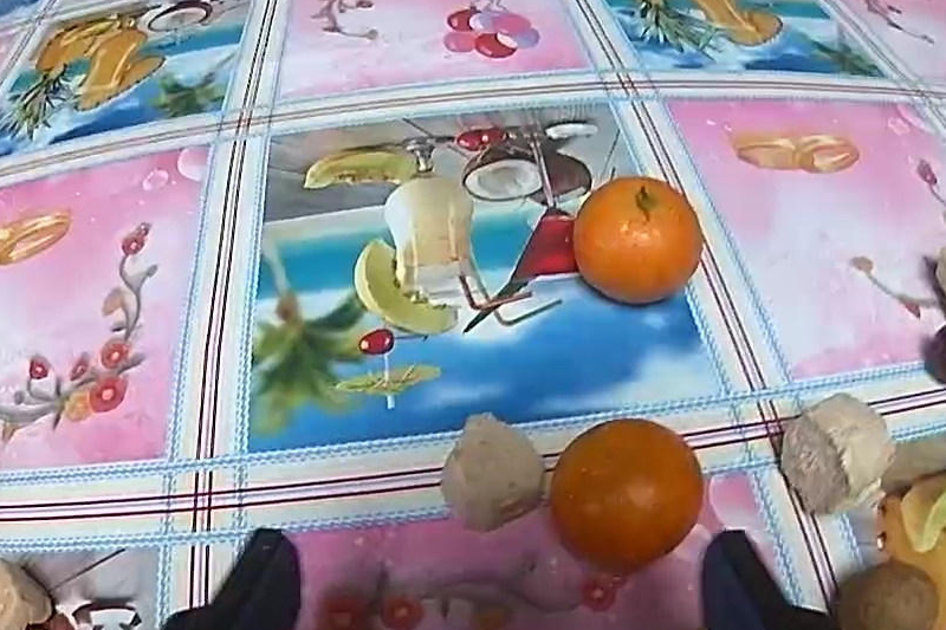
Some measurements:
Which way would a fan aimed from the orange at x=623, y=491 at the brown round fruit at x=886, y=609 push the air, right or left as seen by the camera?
Right
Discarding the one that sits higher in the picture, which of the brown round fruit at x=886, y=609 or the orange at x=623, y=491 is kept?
The brown round fruit
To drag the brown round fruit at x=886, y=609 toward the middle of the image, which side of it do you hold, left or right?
Left
